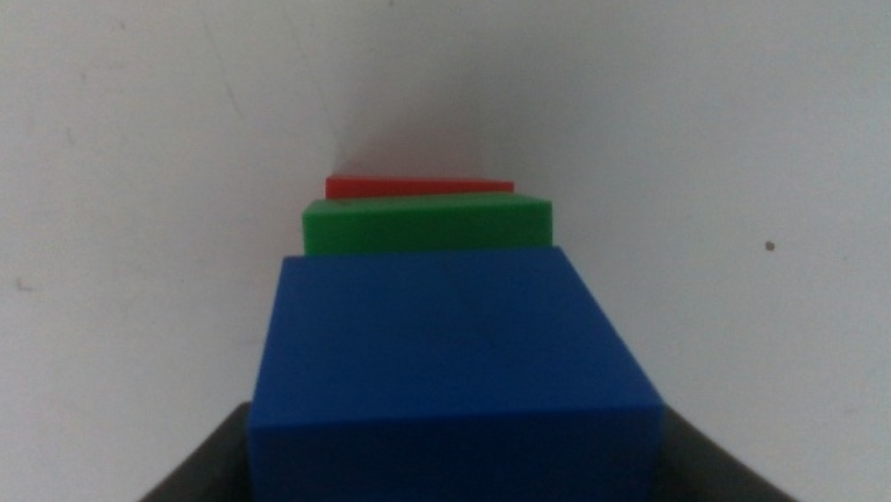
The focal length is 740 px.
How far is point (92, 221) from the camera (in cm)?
23.5
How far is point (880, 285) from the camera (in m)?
0.261
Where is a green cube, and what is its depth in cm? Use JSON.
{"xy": [489, 219], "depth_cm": 18.2}
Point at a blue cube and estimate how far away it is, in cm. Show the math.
Position in the image: (456, 417)
Endpoints: (253, 401), (661, 401)
Size in pixels = 661 − 253 = 408 px
Physical size ≈ 5.8 cm
Distance from the camera = focal length × physical size / size in pixels = 740 × 5.8 / 408 = 10.5 cm
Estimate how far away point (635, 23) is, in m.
0.240
